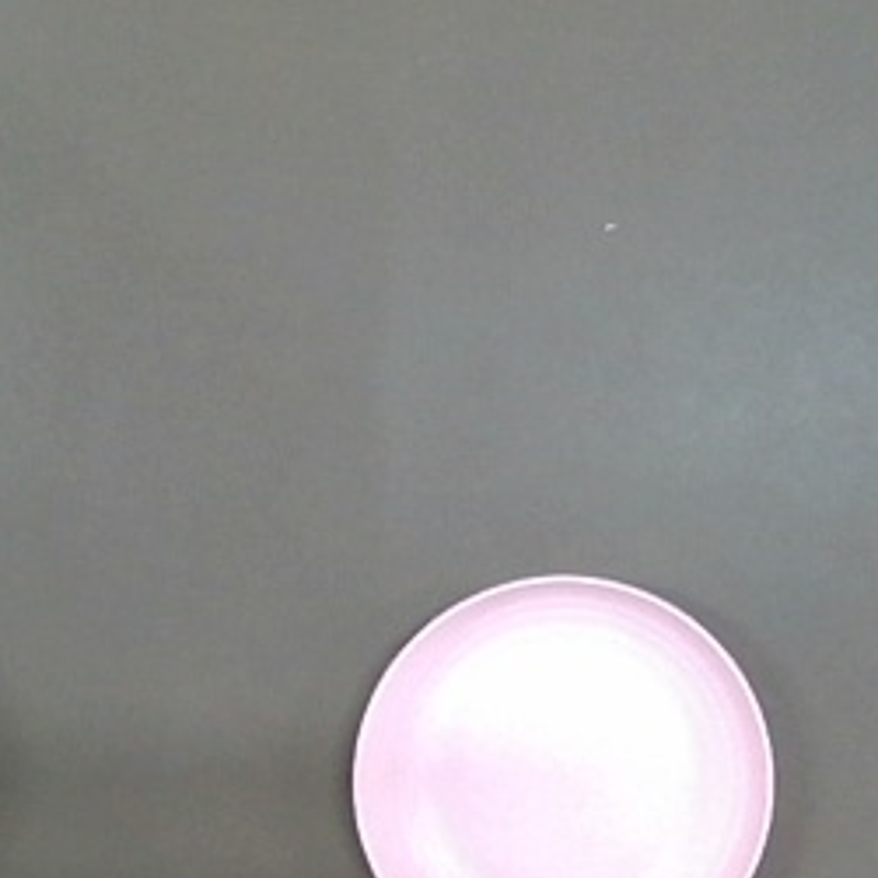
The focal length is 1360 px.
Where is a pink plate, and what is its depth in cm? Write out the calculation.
Location: (561, 746)
Edges: (355, 785), (771, 785)
Span in the image = 771 - 355 = 416 px
True span ≈ 19.6 cm
Depth = focal length * true span / span in the image = 1360 * 19.6 / 416 = 64.1 cm
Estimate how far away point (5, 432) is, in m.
0.646
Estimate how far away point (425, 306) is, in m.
0.645
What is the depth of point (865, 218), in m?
0.644
